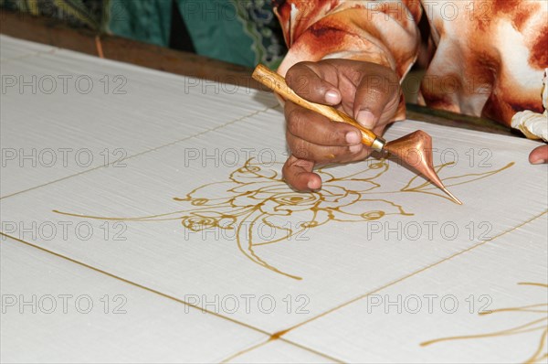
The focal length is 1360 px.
Depth of the batik canting tool at pixel <399, 146> from the viewer, in centimeters? 88.5 centimeters
distance camera the wooden handle of tool at pixel <298, 100>
(Unit: centimeters) 90.7 centimeters
From the camera's point of view, which is nearer: the copper spout of canting or the surface at <312, 1>? the copper spout of canting
How far back from the surface at <518, 270> is the surface at <251, 184> along the optical axis, in centimeters? 14.3 centimeters
Could you estimate how far the surface at <151, 124> is from the camera, in centimeters? 106.4 centimeters
